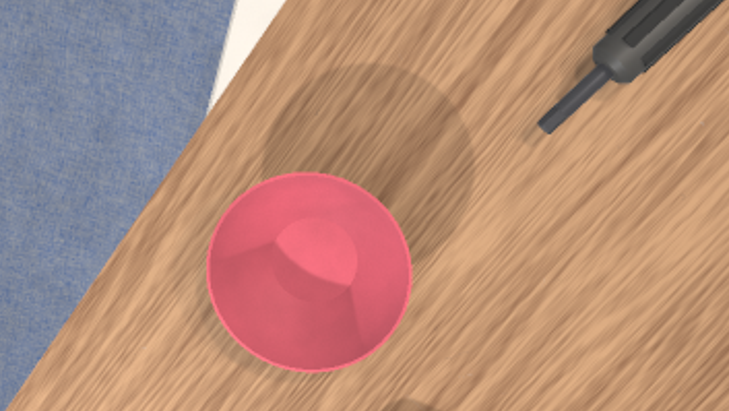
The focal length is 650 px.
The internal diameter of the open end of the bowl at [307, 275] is 9.0 cm.
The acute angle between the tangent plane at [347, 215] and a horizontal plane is 45°.
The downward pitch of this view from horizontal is 81°.
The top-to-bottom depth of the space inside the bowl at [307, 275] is 2.8 cm.
